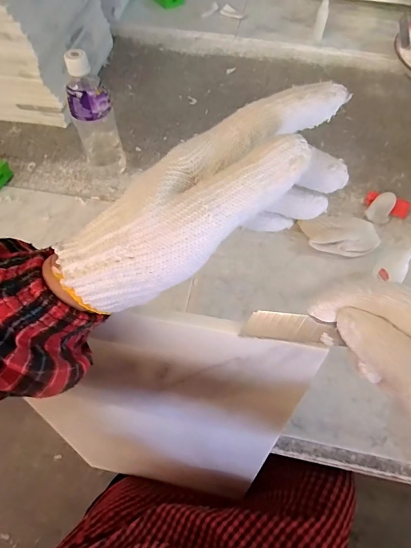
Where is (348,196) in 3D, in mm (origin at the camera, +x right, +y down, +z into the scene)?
(255, -140, 628)

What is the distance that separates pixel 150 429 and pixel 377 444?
0.27 meters

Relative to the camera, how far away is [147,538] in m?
0.53

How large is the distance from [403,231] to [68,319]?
22.72 inches

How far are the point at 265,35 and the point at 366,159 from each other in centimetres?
44.9

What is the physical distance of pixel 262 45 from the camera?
2.777 ft

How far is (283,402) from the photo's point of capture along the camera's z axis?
0.30 metres

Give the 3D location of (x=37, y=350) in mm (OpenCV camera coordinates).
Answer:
(-88, 40, 190)

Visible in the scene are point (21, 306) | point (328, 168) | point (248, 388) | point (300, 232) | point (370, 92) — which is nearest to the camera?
point (21, 306)

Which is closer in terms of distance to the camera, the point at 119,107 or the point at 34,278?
the point at 34,278

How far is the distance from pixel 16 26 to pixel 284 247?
55.5cm

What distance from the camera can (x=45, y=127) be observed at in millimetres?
714

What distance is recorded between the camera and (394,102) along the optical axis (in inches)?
29.81

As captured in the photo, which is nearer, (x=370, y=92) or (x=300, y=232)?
(x=300, y=232)

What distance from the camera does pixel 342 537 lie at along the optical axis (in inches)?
19.60

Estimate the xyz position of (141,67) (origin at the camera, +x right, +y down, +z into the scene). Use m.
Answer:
(-0.148, -0.478, 0.806)

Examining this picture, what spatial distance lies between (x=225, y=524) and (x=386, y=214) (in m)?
0.53

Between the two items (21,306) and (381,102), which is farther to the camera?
(381,102)

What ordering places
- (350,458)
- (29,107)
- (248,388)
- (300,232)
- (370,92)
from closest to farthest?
(248,388) → (350,458) → (300,232) → (29,107) → (370,92)

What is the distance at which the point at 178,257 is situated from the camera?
0.16m

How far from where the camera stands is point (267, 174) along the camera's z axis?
158 mm

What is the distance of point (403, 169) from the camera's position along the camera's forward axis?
0.67 metres

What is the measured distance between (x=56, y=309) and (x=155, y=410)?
0.24 m
